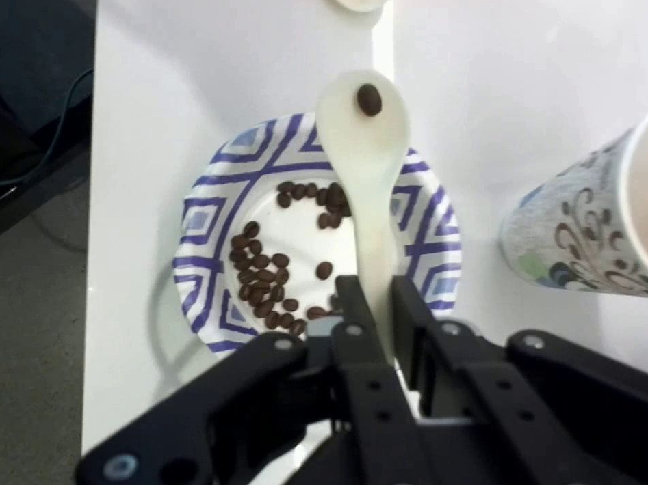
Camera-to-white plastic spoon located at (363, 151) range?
It's about 18.0 centimetres away.
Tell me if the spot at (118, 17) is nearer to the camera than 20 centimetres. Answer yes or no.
no
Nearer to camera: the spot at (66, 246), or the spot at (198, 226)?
Closer: the spot at (198, 226)
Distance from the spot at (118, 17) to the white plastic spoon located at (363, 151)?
20.5 centimetres or so.
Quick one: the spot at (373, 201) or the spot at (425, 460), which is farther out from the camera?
I'd go with the spot at (373, 201).
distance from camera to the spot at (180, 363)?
Around 27.6 centimetres.
